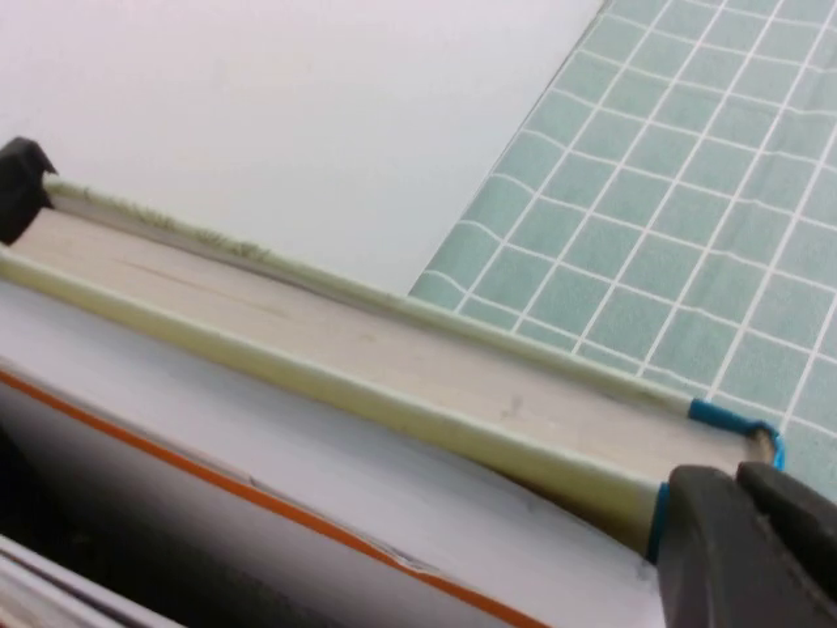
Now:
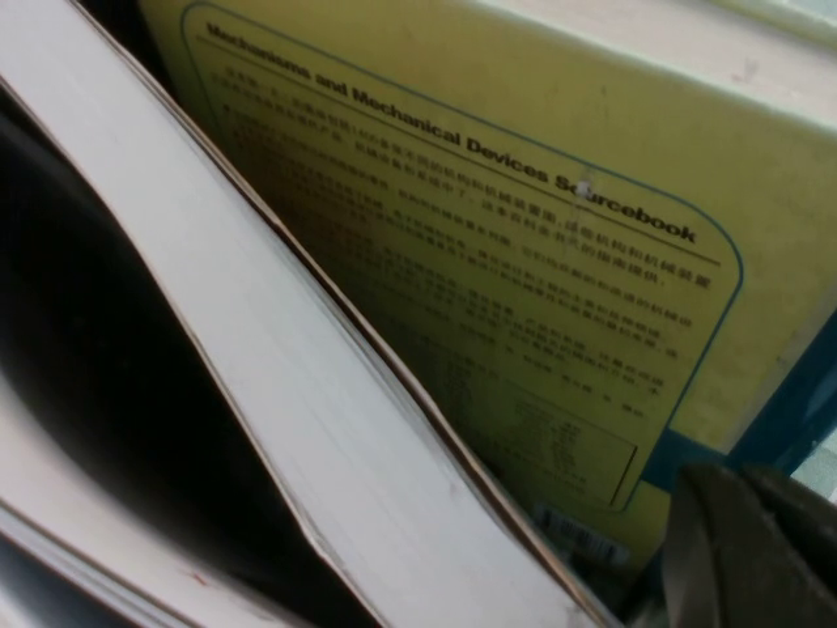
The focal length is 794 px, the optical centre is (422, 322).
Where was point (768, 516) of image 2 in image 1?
on the gripper
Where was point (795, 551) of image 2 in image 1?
on the gripper
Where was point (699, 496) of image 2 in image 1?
on the gripper
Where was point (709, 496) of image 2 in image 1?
on the gripper
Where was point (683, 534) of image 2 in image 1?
on the gripper
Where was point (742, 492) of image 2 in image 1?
on the gripper
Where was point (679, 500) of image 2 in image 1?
on the gripper
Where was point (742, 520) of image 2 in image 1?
on the gripper
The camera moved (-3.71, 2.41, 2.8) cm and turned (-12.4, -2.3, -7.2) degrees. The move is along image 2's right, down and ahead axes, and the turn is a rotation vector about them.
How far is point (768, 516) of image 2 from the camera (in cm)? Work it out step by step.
Same point in image 1: it moves with the camera, so can't triangulate
Depth: about 9.5 cm
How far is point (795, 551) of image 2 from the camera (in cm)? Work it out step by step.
Same point in image 1: it moves with the camera, so can't triangulate
Depth: about 8.7 cm
